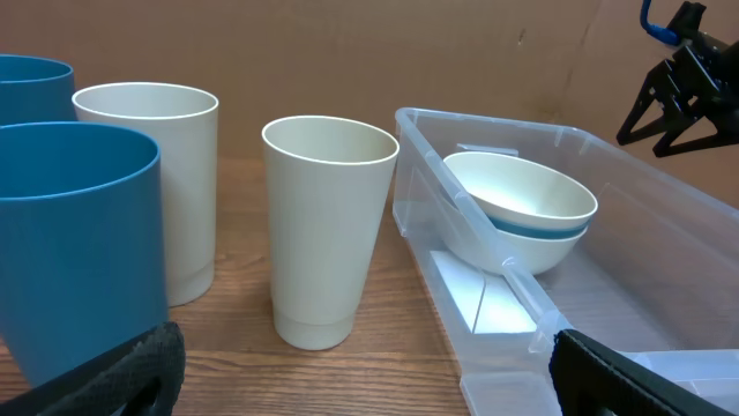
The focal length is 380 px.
The lateral correction needed for the cream cup is to the left.
The left/right displacement of the container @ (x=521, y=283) relative to the tool tip is 8 cm to the right.
The remaining forward travel before the fingers are even with the container is 9 cm.
Moving straight along its axis, the tool tip reaches the level of the cream cup after 13 cm.
